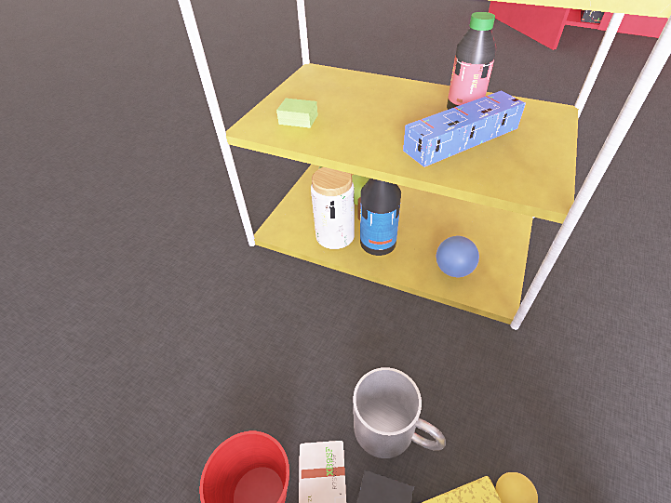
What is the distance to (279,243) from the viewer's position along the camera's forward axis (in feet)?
2.348

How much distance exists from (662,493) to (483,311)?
11.11 inches

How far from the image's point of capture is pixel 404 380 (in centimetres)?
47.2

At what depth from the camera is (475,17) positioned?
19.80 inches

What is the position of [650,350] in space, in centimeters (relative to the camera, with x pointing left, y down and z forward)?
(-45.3, 14.2, 55.9)

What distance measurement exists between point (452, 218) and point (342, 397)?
39.3 centimetres

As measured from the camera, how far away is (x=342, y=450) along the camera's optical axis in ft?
1.609

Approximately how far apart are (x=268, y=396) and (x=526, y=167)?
0.450 m

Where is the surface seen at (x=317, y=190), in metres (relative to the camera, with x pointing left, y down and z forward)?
(0.026, -0.095, 0.611)

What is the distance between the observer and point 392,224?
63.8 cm

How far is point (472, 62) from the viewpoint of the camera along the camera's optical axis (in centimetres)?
52.6

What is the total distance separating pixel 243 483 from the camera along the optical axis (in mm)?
469

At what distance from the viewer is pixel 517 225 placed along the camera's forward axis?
72.1 centimetres

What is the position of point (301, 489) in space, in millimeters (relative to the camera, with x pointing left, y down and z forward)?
(38, 275, 464)

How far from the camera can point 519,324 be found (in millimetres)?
583

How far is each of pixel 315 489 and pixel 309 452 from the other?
0.041 meters

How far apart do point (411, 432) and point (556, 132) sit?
44.3cm
